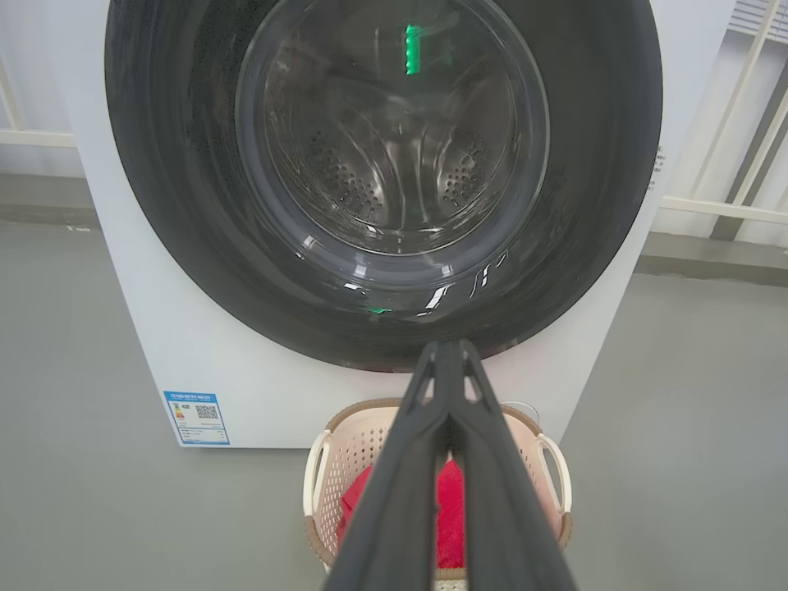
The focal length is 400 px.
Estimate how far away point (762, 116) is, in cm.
128.7
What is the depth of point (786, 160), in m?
1.32
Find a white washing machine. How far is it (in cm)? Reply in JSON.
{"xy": [369, 161], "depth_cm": 43.1}
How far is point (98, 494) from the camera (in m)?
0.50
